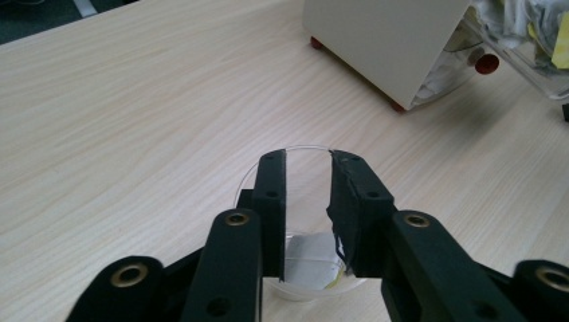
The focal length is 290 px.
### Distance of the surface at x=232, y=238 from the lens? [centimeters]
6.6

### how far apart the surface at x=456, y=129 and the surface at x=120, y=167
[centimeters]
31.2

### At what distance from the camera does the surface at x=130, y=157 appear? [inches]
9.7

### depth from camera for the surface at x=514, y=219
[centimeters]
23.4

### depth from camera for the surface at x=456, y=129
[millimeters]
285

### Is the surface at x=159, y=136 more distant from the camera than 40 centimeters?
no

